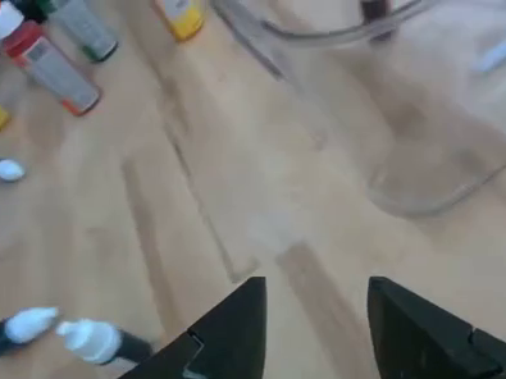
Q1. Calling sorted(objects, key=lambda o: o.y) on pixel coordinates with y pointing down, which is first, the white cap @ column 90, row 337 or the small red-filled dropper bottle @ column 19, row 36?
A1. the small red-filled dropper bottle

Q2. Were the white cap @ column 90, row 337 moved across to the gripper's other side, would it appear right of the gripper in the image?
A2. yes

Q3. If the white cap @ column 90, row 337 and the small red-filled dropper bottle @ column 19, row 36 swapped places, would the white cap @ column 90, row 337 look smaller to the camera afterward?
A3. yes

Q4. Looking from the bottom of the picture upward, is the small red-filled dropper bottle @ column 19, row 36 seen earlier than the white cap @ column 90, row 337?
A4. no

